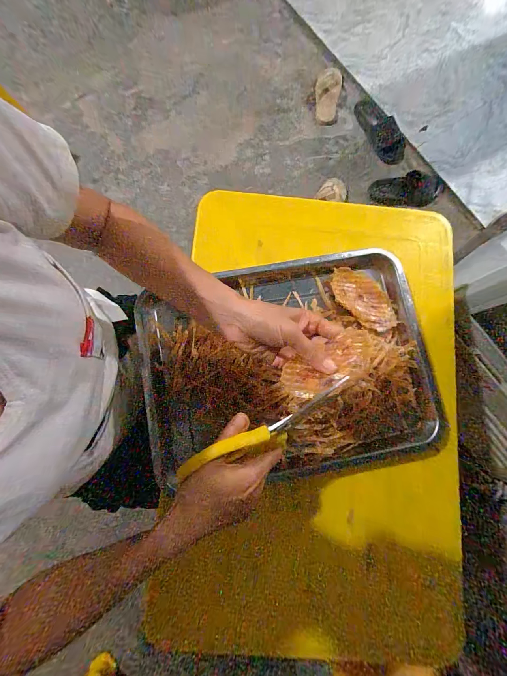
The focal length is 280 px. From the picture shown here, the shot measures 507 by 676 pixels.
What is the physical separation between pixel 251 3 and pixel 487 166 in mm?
1074

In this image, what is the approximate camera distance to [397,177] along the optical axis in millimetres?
1035

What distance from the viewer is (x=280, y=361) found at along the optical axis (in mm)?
312

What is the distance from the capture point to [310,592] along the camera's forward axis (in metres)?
0.470

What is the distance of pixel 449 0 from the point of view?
1300 millimetres

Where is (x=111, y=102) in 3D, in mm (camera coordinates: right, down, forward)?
(-501, -833, 1003)

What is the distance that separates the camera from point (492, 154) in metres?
1.089

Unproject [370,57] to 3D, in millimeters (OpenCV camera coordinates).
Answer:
(489, -1178, 1188)

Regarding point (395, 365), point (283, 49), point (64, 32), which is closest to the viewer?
point (395, 365)

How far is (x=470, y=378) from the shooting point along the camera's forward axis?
634 millimetres

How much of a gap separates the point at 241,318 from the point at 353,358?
0.390 feet

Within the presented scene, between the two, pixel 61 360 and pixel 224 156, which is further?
pixel 224 156

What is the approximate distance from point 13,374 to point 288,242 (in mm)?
445

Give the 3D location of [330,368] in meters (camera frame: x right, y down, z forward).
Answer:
(0.076, 0.030, 0.281)

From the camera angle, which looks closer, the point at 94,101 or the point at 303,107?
the point at 94,101

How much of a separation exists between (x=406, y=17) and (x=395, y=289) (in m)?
1.447

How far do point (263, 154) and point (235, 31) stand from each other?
51.3cm

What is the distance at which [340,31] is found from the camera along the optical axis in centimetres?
118.6

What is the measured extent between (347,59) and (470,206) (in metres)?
0.802

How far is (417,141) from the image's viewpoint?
106.9 centimetres

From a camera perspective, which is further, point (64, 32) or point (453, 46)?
point (453, 46)

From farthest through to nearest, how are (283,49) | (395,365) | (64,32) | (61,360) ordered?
1. (283,49)
2. (64,32)
3. (395,365)
4. (61,360)

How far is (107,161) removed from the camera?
0.968 m
